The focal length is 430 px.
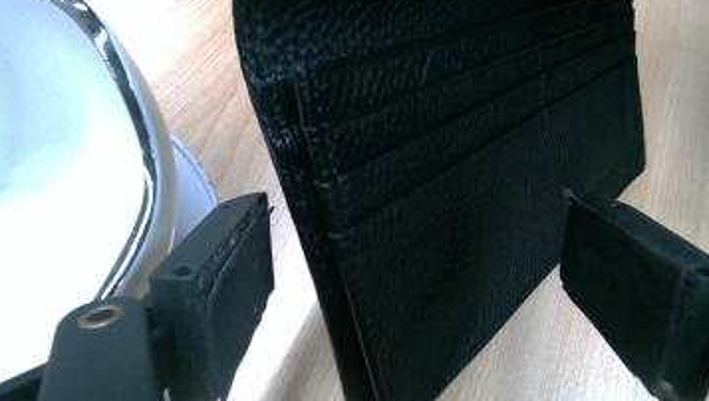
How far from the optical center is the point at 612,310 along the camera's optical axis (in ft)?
0.250

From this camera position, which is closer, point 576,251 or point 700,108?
point 576,251

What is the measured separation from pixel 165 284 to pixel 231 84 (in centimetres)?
16.2

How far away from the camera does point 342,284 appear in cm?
7.7

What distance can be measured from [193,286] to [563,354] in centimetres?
15.3

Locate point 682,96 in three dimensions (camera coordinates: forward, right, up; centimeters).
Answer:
(24.3, 19.3, 6.1)

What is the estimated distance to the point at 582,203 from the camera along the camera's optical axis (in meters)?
0.085

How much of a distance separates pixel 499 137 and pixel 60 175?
150 millimetres

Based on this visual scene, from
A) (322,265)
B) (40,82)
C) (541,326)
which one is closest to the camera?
(322,265)

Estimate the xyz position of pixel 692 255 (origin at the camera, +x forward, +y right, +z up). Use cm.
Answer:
(6.4, 5.2, -0.8)

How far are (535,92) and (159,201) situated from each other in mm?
107

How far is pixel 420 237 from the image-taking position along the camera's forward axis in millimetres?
87

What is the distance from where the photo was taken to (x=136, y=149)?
0.107 meters

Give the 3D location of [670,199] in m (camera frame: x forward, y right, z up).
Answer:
(0.207, 0.157, 0.000)

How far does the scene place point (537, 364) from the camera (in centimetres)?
16.3

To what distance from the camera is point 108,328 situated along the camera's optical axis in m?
0.063

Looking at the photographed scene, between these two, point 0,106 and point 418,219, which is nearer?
point 418,219

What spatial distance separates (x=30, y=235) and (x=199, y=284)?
0.395 ft

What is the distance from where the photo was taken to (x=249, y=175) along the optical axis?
0.188 metres

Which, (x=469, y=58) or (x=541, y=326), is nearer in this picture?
(x=469, y=58)

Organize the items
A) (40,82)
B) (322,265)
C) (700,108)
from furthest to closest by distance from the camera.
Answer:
(700,108) → (40,82) → (322,265)

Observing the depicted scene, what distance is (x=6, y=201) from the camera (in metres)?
0.153

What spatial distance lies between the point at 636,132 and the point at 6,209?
268mm
